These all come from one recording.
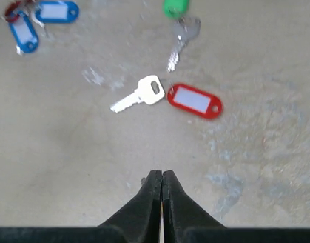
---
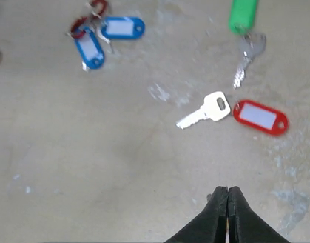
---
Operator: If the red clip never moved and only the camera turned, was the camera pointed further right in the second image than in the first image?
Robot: No.
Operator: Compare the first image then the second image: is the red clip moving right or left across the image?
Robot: Right.
